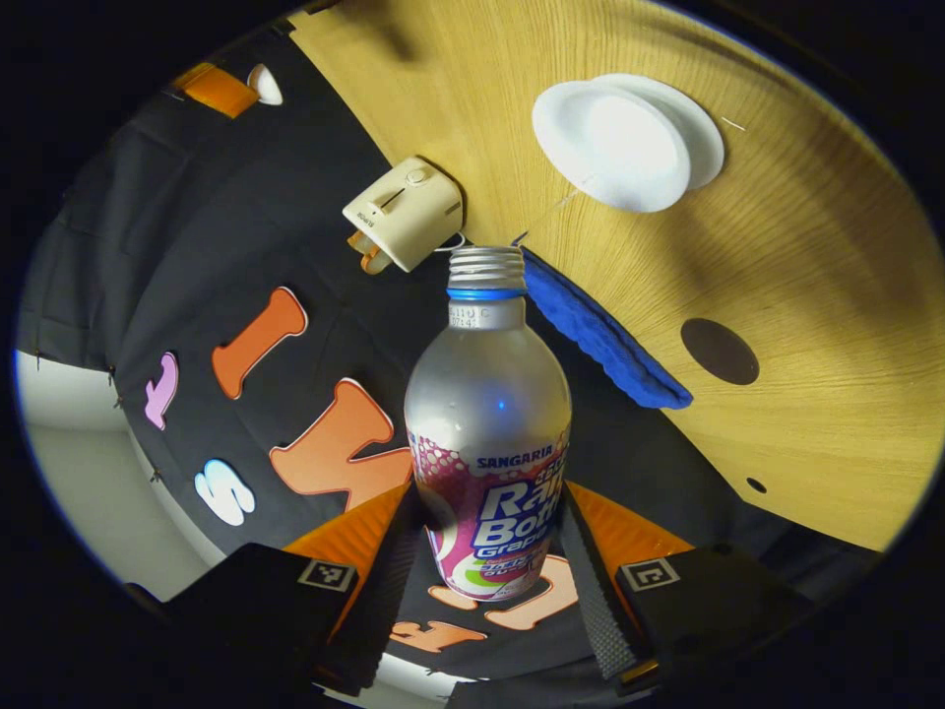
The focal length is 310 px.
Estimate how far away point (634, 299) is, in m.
0.33
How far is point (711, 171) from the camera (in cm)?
9.3
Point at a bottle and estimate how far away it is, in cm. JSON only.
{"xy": [485, 395], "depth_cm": 8.7}
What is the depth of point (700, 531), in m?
0.41
